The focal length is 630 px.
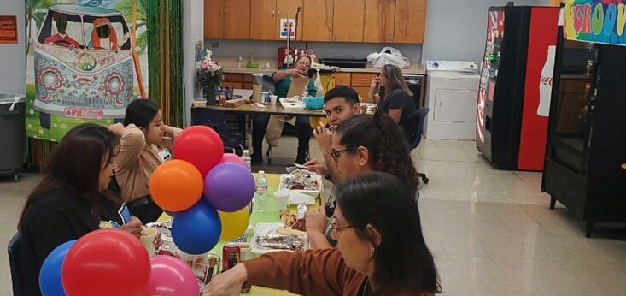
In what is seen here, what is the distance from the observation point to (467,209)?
6.41 meters

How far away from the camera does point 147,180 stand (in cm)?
395

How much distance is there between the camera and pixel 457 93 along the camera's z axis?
387 inches

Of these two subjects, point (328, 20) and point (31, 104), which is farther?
point (328, 20)

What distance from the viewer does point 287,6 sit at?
10.5m

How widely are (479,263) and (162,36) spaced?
3829 mm

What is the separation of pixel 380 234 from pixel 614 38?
440cm

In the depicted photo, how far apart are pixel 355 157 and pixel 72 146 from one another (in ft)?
3.91

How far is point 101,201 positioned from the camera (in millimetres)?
2721

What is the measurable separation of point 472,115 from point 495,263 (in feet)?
17.2

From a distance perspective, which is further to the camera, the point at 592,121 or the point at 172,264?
the point at 592,121

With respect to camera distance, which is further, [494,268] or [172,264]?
[494,268]

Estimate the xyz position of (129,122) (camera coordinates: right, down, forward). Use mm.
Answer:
(-1157, -158, 3885)

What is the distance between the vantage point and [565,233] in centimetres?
585

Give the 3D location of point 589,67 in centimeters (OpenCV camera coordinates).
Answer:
(241, -71, 562)

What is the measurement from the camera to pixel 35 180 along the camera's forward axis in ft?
22.0

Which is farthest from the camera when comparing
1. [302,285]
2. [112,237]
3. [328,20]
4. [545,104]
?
[328,20]

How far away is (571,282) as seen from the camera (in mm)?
4730

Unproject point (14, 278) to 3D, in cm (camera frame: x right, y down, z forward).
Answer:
(-120, 52, 245)

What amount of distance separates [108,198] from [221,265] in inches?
25.8

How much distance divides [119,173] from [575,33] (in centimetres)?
433

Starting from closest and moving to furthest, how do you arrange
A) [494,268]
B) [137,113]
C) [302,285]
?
[302,285] → [137,113] → [494,268]

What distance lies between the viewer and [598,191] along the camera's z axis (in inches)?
220
